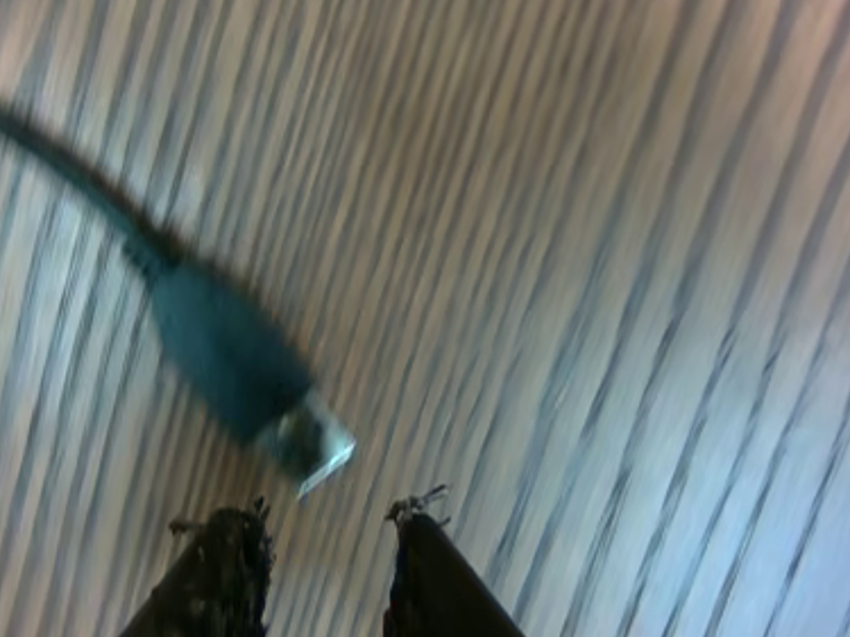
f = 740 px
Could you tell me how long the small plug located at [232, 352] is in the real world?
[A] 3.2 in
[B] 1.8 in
B

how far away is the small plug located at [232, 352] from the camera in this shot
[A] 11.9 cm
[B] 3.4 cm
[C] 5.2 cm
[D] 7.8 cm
A

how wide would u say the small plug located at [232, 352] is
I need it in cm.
1.7 cm

